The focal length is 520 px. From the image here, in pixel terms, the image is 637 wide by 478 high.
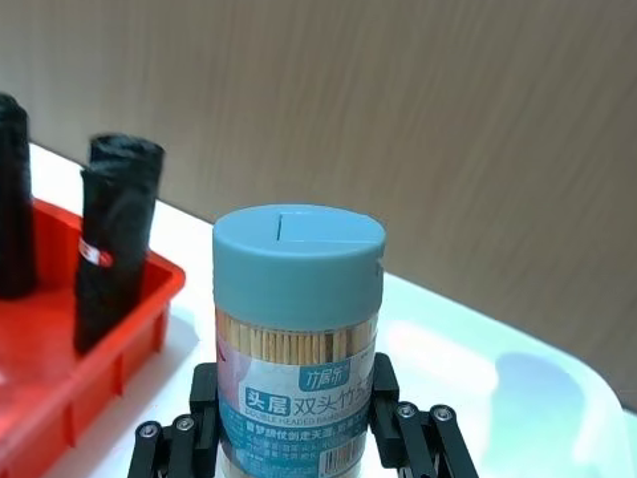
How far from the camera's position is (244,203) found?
53.5 cm

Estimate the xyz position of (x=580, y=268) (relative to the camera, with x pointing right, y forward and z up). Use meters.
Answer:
(0.213, 0.443, -0.024)

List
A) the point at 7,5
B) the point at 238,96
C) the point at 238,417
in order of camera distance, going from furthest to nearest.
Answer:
1. the point at 7,5
2. the point at 238,96
3. the point at 238,417

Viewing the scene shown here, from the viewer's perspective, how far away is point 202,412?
0.145 metres

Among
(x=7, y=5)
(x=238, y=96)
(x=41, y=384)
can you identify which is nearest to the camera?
(x=41, y=384)

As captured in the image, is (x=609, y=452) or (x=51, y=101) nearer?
(x=609, y=452)

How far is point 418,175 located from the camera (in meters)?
0.454

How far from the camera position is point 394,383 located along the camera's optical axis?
0.490ft

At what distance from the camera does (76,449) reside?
1.073ft

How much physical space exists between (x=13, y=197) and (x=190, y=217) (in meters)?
0.224

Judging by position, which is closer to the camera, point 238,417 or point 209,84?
point 238,417

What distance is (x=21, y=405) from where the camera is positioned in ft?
1.105

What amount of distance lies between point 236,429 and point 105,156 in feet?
0.738

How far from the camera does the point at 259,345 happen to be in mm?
124

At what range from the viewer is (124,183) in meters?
0.312

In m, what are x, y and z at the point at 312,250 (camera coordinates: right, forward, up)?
(-0.002, 0.118, -0.002)

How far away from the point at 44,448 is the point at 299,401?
0.790 ft

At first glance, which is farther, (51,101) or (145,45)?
(51,101)

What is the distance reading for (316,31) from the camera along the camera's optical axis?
1.392 ft

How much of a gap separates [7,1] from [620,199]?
1.998ft

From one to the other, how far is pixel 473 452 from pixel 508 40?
0.298 m

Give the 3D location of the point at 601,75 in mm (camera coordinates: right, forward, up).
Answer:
(196, 370, 114)

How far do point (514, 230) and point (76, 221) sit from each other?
0.356 metres
